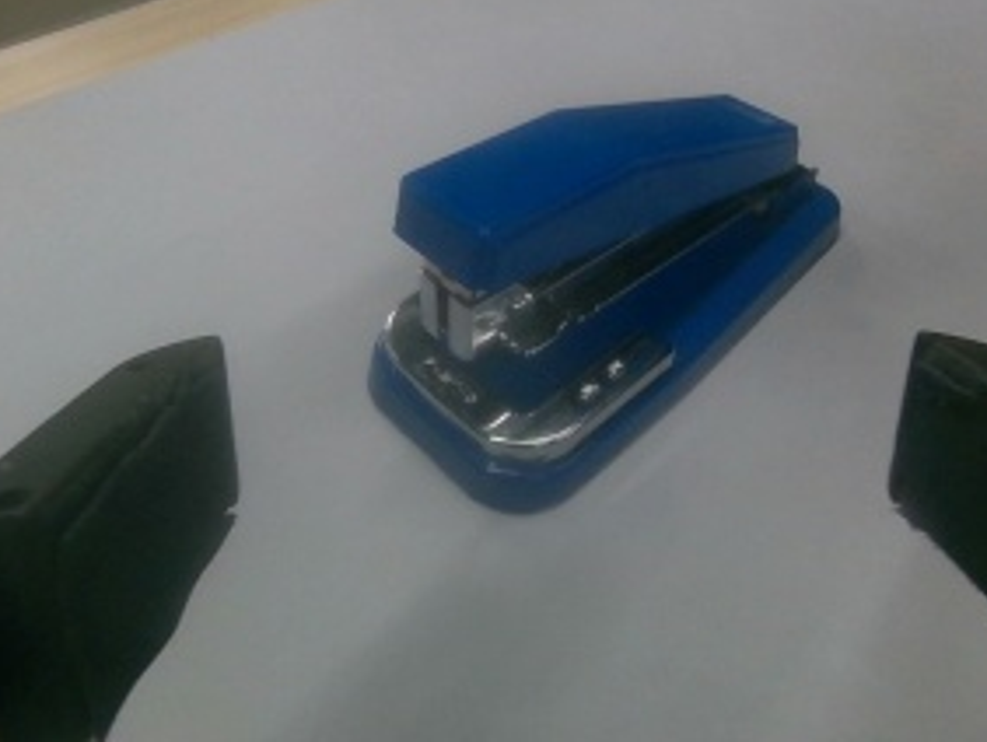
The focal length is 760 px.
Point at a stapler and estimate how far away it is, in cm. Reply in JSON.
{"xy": [617, 229], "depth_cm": 14.9}
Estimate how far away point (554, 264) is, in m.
0.138
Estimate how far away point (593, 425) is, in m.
0.154
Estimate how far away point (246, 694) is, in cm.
13.0
